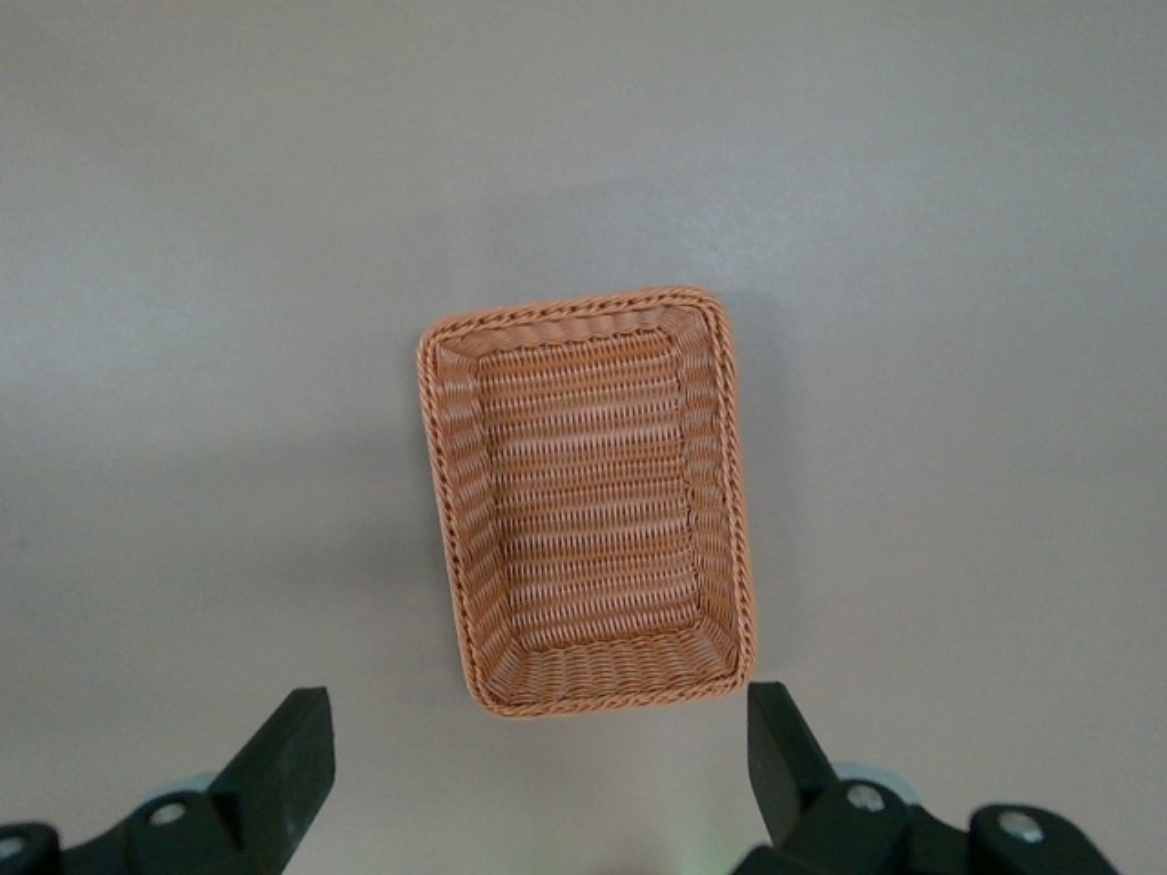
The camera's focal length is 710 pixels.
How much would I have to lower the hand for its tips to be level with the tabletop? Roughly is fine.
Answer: I'd estimate 448 millimeters.
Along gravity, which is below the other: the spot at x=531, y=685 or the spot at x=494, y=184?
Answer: The spot at x=494, y=184 is lower.
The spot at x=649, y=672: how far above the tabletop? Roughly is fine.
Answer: It's 29 millimeters up.
